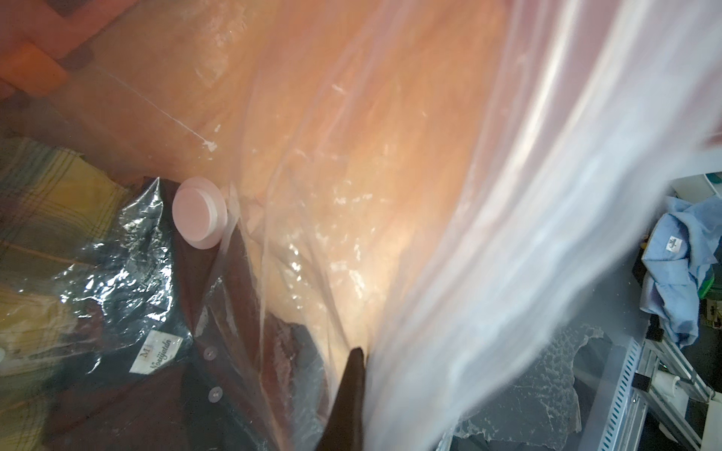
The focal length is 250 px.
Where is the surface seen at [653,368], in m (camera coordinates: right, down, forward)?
(0.645, 0.312, 0.561)

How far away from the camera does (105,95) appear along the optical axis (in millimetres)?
253

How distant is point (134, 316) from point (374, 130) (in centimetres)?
33.8

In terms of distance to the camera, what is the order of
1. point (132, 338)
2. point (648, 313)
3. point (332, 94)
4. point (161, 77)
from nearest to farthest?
point (132, 338) < point (161, 77) < point (332, 94) < point (648, 313)

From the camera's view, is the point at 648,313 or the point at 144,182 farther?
the point at 648,313

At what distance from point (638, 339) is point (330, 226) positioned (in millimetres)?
719

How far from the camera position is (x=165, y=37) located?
27.6 cm

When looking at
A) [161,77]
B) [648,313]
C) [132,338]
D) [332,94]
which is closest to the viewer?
[132,338]

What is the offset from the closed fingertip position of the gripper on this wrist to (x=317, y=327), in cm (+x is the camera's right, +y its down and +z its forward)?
(-5.7, 7.4, 21.6)

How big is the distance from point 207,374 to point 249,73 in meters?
0.323

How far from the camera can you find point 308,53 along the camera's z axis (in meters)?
0.335

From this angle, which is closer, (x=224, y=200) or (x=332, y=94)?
(x=224, y=200)

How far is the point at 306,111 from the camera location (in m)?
0.328

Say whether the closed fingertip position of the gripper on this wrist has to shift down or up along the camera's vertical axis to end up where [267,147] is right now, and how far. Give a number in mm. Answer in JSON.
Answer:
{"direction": "up", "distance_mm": 132}

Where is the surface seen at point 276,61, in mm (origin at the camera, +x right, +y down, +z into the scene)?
(-110, -187, 319)

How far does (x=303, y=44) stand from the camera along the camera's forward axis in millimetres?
333

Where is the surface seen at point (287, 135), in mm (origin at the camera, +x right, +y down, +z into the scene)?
(-96, -99, 316)

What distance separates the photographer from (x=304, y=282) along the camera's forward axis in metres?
0.310

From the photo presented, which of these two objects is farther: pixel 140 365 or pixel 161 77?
pixel 161 77

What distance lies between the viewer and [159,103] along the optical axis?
270 mm

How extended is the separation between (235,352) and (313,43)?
1.218ft

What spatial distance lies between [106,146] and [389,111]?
0.329 metres

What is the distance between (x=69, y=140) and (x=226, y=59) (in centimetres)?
17.0

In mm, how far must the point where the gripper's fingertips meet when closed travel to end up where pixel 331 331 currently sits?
240

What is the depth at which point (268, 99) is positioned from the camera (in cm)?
31.1

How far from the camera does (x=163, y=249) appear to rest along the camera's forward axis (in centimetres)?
25.8

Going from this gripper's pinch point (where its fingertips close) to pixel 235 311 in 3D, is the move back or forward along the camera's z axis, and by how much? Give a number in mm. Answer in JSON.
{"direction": "forward", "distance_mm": 185}
